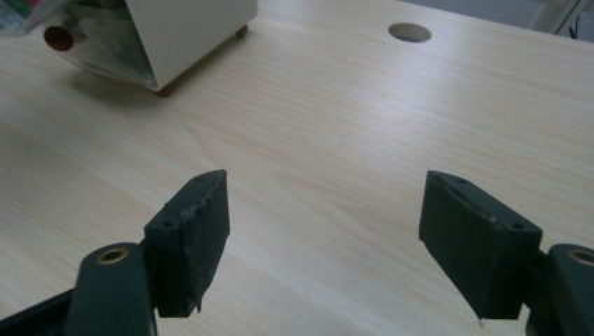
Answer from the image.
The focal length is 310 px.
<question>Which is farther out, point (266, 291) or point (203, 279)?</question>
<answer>point (266, 291)</answer>
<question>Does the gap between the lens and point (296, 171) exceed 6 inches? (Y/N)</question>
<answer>Y</answer>
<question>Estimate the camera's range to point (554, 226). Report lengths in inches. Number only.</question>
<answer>7.6</answer>
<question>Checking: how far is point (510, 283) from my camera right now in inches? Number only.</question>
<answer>2.7</answer>
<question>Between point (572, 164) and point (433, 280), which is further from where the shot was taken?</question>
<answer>point (572, 164)</answer>
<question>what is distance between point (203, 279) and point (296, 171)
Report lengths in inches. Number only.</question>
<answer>5.7</answer>
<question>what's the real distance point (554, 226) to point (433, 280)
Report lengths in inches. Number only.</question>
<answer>3.7</answer>
